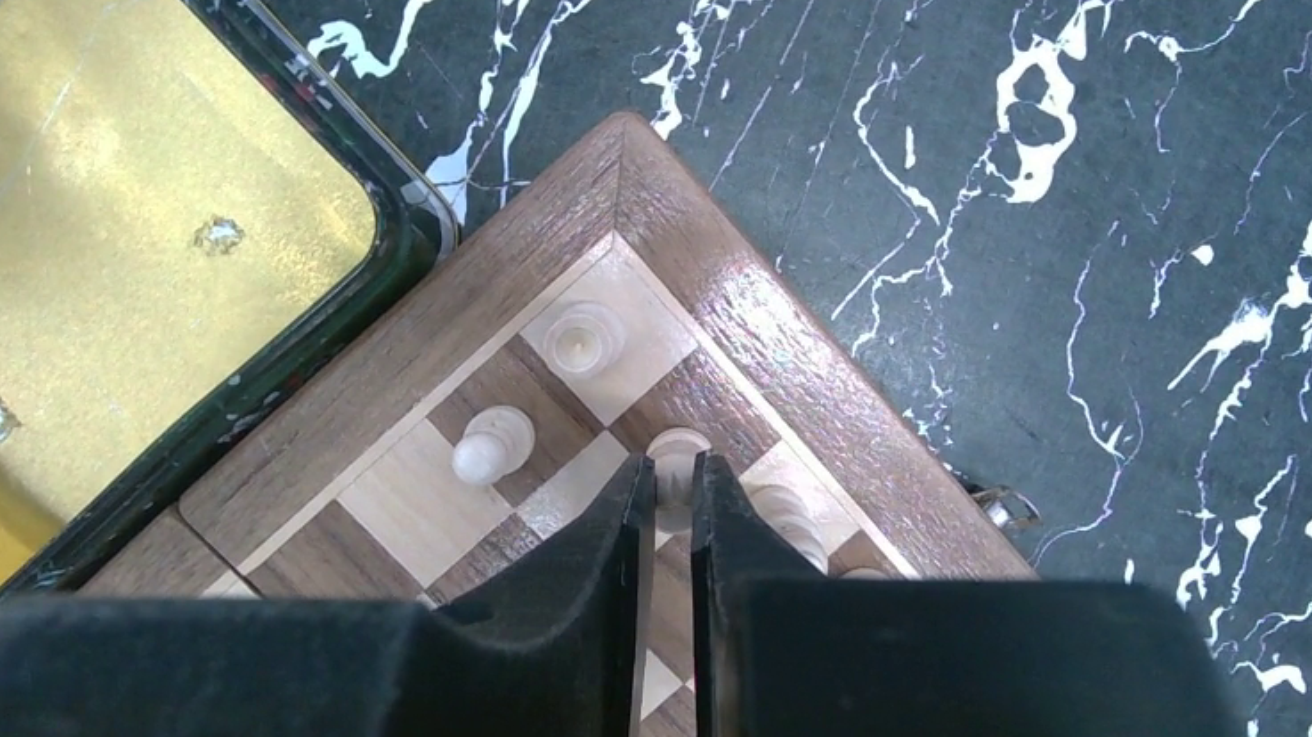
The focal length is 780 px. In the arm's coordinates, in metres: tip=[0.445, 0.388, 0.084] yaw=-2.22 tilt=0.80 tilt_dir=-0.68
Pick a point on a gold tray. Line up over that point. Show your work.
Gold tray: at (164, 219)
Spot straight below the gripper: (673, 441)
Gap right in the image ≈ -0.127 m
Gap up in the image ≈ 0.055 m
Image right, in the arm's axes = (cos(yaw), sin(yaw)) = (cos(-2.22), sin(-2.22)) = (-0.605, -0.797)
Image up, in the arm's axes = (-sin(yaw), cos(yaw)) = (0.797, -0.605)
Move = gap right × image right + gap up × image up = -0.127 × (-0.605, -0.797) + 0.055 × (0.797, -0.605) = (0.121, 0.068) m
New position = tip + move = (0.445, 0.388) + (0.121, 0.068) = (0.566, 0.456) m
Distance to move = √(0.121² + 0.068²) = 0.139 m
Lined up to begin with (within 0.02 m)? 0.139 ≥ 0.02, so no
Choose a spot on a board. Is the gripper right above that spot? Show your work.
Board: at (332, 513)
Spot straight below the gripper: (673, 441)
Gap right in the image ≈ -0.081 m
Gap up in the image ≈ -0.016 m
Image right, in the arm's axes = (cos(yaw), sin(yaw)) = (cos(-2.22), sin(-2.22)) = (-0.605, -0.797)
Image up, in the arm's axes = (-sin(yaw), cos(yaw)) = (0.797, -0.605)
Move = gap right × image right + gap up × image up = -0.081 × (-0.605, -0.797) + (-0.016) × (0.797, -0.605) = (0.036, 0.074) m
New position = tip + move = (0.445, 0.388) + (0.036, 0.074) = (0.481, 0.462) m
Distance to move = √(0.036² + 0.074²) = 0.082 m
Lined up (within 0.02 m)? 0.082 ≥ 0.02, so no
